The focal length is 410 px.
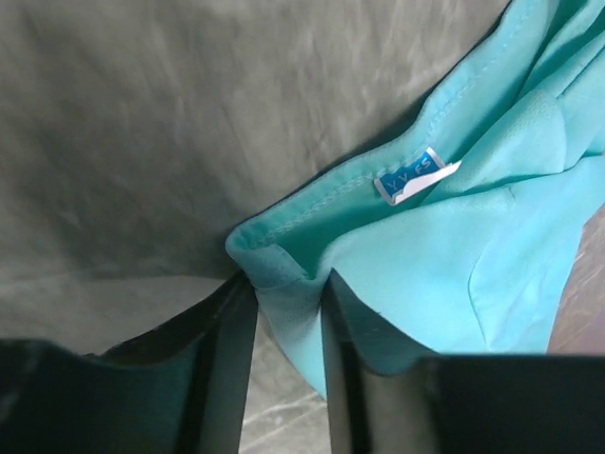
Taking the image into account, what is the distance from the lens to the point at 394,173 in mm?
154

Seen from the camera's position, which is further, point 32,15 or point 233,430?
point 233,430

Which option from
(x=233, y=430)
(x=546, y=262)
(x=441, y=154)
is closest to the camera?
(x=233, y=430)

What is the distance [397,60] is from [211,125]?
6.5cm

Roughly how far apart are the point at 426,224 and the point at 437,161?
2.9 cm

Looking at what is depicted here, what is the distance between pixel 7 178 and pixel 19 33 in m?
0.031

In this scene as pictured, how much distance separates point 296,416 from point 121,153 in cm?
19.9

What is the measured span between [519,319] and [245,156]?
0.288m

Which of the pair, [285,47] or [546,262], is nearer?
[285,47]

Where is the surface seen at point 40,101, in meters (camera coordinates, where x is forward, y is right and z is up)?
(0.086, -0.055, 0.026)

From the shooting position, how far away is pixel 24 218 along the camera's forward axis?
0.321 feet

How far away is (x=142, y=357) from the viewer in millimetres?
67

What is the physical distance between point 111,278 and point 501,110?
161 mm

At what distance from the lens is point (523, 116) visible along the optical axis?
165mm

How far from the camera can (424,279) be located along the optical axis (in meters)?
0.200

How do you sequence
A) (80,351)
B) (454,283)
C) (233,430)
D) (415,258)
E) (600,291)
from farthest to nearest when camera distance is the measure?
(600,291) > (454,283) > (415,258) > (80,351) > (233,430)

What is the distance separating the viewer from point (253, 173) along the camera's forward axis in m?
0.126

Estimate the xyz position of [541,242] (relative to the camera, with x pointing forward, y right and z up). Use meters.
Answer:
(0.252, 0.147, -0.010)

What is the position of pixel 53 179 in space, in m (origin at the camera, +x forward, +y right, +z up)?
(0.096, -0.058, 0.011)

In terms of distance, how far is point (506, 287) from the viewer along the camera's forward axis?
0.260 m

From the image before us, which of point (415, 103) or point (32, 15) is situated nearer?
point (32, 15)

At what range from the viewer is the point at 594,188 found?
0.830ft

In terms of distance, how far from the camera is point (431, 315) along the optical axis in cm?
22.5
